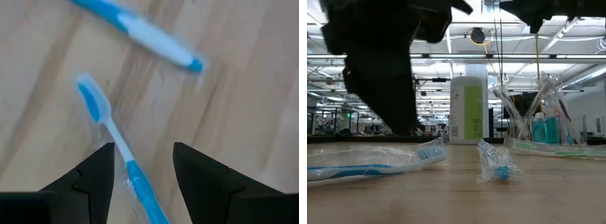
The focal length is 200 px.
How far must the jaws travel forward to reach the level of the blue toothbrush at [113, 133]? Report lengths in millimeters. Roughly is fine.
I'd say 30 mm.
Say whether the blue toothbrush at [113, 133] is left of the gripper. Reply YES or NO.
YES
